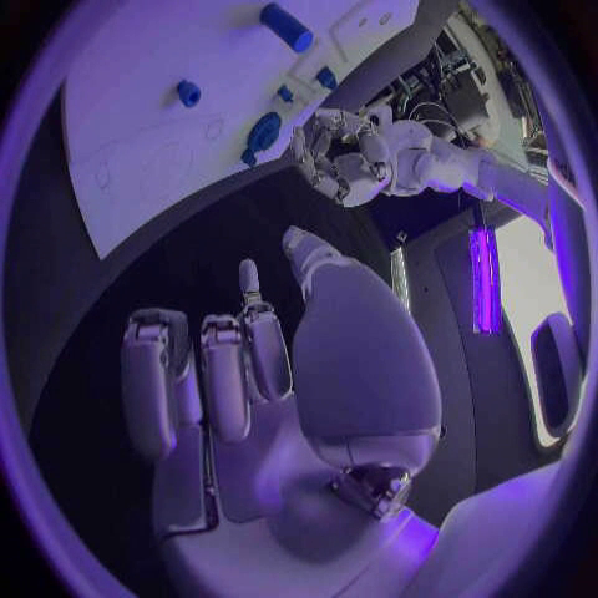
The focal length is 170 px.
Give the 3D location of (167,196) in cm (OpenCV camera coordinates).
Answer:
(-15.6, -10.1, 15.7)

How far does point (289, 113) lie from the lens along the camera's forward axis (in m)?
0.219

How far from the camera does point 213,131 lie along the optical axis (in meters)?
0.137

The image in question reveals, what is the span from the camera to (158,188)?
13.3 centimetres

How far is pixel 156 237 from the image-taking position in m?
0.207

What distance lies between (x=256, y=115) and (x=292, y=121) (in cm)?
12.1

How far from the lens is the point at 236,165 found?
0.774 feet

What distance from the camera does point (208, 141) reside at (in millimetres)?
144

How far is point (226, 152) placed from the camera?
188mm

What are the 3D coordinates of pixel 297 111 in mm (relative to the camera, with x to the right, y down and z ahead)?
(5, -265, 227)

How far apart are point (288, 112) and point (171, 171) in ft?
0.659

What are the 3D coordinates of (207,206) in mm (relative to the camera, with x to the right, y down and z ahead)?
(-176, -149, 293)

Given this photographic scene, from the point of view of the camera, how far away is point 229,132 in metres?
0.159

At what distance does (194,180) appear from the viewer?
0.181m

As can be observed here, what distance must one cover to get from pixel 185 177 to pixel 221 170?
2.71 inches
